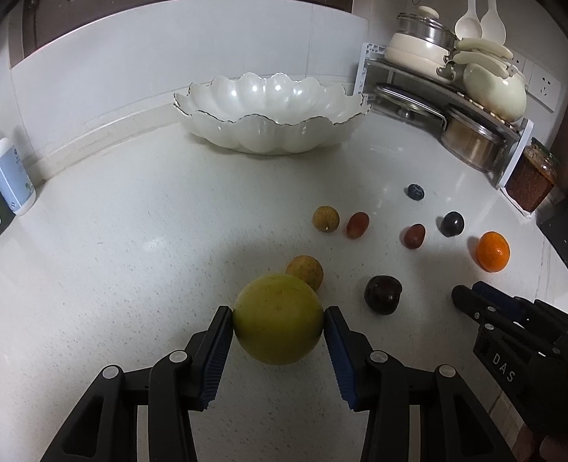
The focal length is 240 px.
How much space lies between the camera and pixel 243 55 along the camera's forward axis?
0.373m

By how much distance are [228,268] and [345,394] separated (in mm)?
133

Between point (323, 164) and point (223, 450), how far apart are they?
1.001 ft

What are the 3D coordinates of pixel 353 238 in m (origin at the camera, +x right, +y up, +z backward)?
(0.062, -0.006, -0.208)

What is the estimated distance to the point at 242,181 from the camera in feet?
0.843

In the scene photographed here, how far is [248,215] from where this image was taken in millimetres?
221

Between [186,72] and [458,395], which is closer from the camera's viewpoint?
[458,395]

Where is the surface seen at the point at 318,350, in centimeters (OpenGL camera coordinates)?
(2.3, -7.6, -14.0)

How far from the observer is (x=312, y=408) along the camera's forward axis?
113 mm

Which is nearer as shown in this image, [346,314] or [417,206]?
[346,314]

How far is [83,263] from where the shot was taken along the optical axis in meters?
0.167

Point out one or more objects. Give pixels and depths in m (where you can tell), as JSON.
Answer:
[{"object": "soap bottle", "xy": [6, 169]}, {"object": "scalloped white bowl", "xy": [271, 116]}, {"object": "yellow-green fruit", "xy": [278, 318], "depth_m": 0.097}, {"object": "worktop", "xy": [133, 251], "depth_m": 0.183}, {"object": "brown fruit", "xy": [305, 270], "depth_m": 0.158}]

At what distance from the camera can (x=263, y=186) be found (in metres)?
0.252

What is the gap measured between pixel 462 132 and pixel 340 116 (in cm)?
27.2

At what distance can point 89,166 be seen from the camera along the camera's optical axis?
0.946 feet

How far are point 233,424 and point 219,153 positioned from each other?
297 mm

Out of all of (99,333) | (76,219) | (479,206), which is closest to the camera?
(99,333)

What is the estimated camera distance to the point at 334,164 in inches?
11.66
